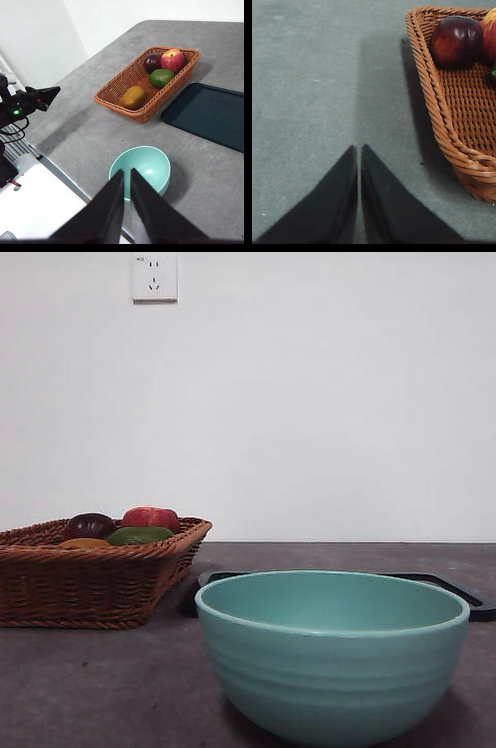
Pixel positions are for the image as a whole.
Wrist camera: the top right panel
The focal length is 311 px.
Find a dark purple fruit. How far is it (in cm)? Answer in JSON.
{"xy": [456, 42], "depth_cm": 35.8}
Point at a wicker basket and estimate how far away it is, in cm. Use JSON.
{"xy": [492, 120], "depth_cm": 30.9}
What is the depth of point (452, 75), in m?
0.378
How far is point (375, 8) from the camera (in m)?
0.592
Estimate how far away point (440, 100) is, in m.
0.245
